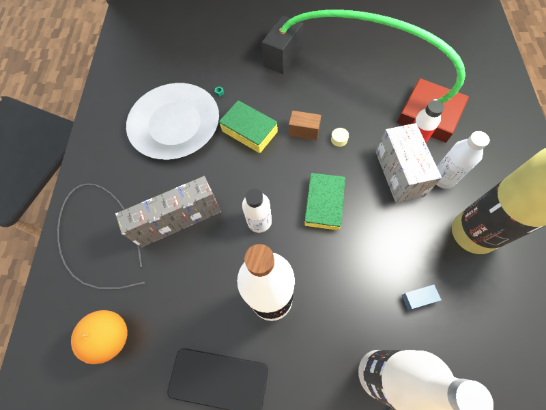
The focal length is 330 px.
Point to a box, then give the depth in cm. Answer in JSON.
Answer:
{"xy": [168, 212], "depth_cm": 59.1}

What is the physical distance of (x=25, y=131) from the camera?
1240 mm

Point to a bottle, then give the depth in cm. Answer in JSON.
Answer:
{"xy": [266, 283], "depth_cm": 38.0}

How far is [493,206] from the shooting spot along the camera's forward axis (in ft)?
1.71

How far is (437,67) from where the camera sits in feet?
2.67

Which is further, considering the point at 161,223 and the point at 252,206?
the point at 161,223

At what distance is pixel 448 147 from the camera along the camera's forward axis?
2.374 feet

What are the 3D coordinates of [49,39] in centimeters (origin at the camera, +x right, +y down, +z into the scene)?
(-139.9, -103.2, 208.6)

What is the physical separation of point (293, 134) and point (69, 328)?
579mm

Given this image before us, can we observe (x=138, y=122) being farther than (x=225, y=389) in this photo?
Yes

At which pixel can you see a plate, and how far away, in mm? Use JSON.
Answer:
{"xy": [172, 121], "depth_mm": 774}

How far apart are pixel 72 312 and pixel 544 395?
2.683ft

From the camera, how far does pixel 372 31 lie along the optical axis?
86.9 centimetres

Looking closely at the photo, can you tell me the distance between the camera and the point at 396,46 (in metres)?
0.84

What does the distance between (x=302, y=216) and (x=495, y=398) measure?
1.431 feet

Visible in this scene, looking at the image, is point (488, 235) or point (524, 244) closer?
point (488, 235)

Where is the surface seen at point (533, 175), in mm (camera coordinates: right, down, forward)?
(340, -39, 435)

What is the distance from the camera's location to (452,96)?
66.7 centimetres

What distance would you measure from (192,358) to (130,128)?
510 mm

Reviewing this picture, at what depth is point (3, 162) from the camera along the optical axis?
46.87 inches
